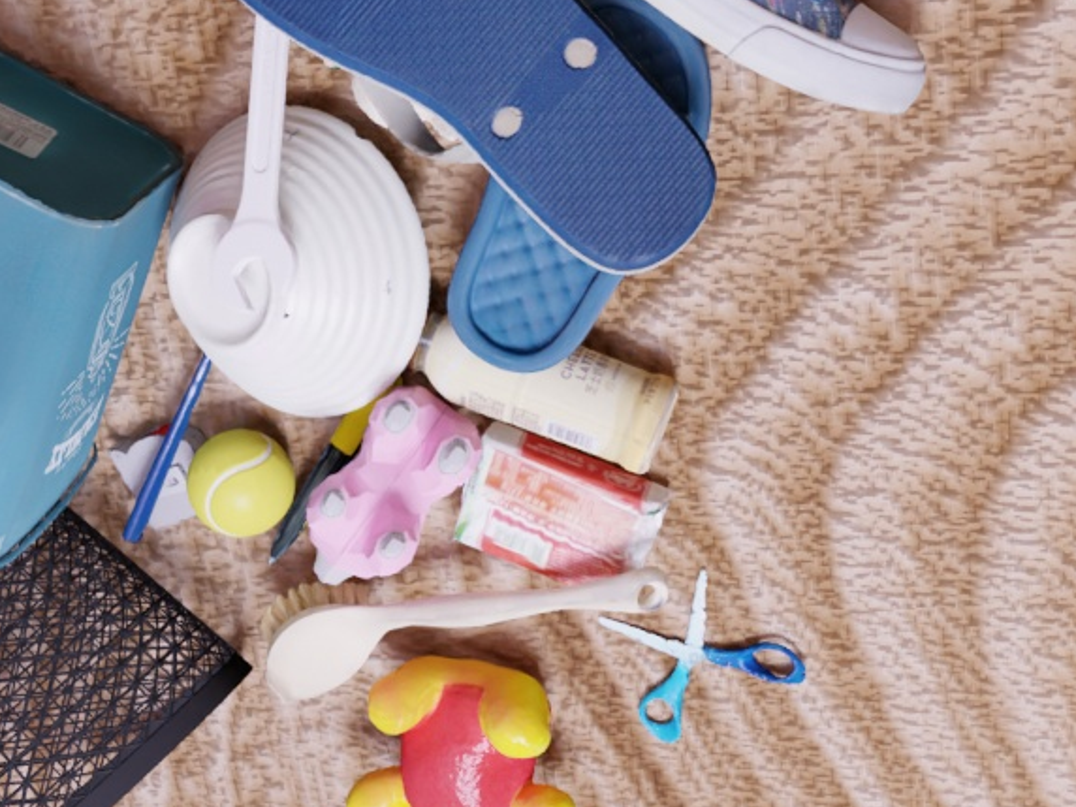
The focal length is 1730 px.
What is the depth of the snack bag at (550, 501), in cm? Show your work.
Edge pixels: (465, 484), (650, 553)
Physical span ≈ 11.6 cm
Span in the image = √((650 − 465)² + (553 − 484)²) = 197 px
Distance from the camera = focal length × physical span / span in the image = 1730 × 11.6 / 197 = 101.9 cm
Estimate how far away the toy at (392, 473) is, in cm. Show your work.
Edge pixels: (449, 405), (322, 581)
Physical span ≈ 12.6 cm
Span in the image = √((449 − 322)² + (581 − 405)²) = 217 px
Distance from the camera = focal length × physical span / span in the image = 1730 × 12.6 / 217 = 100.5 cm
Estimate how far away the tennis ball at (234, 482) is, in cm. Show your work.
Edge pixels: (241, 428), (241, 537)
Physical span ≈ 6.7 cm
Span in the image = 537 − 428 = 109 px
Distance from the camera = focal length × physical span / span in the image = 1730 × 6.7 / 109 = 106.3 cm
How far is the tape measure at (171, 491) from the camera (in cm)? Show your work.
Edge pixels: (153, 433), (153, 529)
Physical span ≈ 6.1 cm
Span in the image = 529 − 433 = 96 px
Distance from the camera = focal length × physical span / span in the image = 1730 × 6.1 / 96 = 109.9 cm
